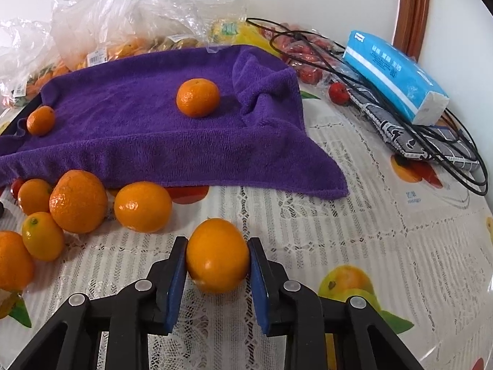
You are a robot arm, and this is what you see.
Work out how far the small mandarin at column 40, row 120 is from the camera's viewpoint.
7.8 inches
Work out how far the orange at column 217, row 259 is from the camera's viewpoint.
3.7 inches
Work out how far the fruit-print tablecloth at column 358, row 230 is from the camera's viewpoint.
5.0 inches
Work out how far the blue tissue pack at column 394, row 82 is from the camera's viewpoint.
7.3 inches
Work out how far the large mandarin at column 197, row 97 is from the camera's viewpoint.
7.3 inches
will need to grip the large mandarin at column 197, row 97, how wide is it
1.6 inches
